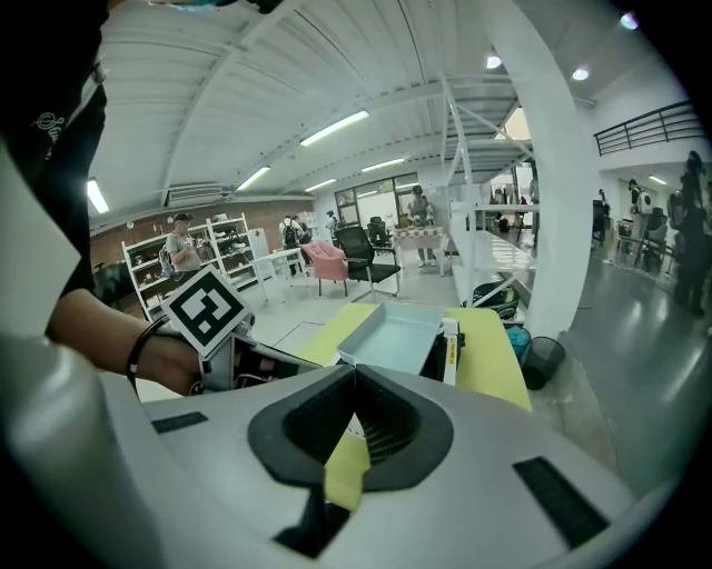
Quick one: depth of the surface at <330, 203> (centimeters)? Roughly 510.8 cm.
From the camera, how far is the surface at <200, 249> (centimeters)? Roughly 319.0 cm.
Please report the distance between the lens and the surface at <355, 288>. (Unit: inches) Roughly 107.3 in.
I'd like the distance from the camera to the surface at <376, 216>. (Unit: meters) Roughly 4.880 m.
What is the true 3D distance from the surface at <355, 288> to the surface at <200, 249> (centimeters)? Roughly 391.5 cm.
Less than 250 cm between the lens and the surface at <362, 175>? No.
